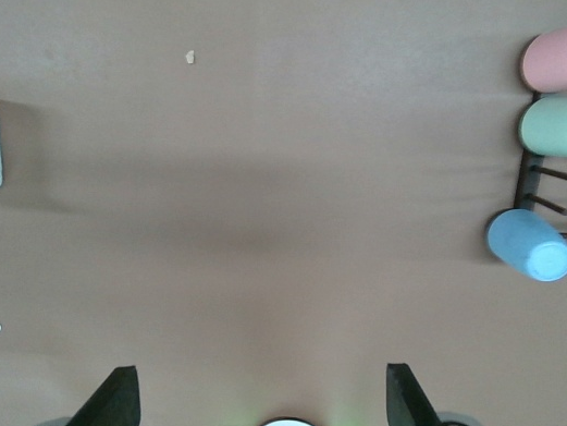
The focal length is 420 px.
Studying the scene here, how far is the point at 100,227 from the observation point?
68.0cm

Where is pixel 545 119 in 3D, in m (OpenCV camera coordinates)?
(0.326, -0.116, 0.514)

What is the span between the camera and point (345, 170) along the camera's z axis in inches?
24.32

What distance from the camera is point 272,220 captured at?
2.131ft

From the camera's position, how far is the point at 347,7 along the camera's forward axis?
22.17 inches

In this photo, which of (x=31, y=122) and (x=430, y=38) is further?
(x=31, y=122)

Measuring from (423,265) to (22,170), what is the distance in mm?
646

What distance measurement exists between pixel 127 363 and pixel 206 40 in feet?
1.819

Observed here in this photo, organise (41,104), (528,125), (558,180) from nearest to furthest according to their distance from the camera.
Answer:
(528,125), (558,180), (41,104)

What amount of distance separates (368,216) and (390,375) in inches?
19.92

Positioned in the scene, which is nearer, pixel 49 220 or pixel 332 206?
pixel 332 206

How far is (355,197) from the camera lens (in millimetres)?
627

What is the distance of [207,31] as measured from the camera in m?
0.587

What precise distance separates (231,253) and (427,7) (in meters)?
0.448

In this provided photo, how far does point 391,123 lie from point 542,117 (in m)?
0.188

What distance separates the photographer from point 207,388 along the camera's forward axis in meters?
0.741

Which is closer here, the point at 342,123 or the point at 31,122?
the point at 342,123

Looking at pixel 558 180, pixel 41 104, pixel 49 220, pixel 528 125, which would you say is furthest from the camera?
pixel 49 220

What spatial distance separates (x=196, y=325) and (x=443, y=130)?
1.631ft

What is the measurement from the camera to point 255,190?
63.9 cm

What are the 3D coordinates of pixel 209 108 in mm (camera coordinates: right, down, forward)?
(-107, -151, 614)

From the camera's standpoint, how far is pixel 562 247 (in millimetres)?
490

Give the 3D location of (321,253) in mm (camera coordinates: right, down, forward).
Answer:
(60, 63, 656)
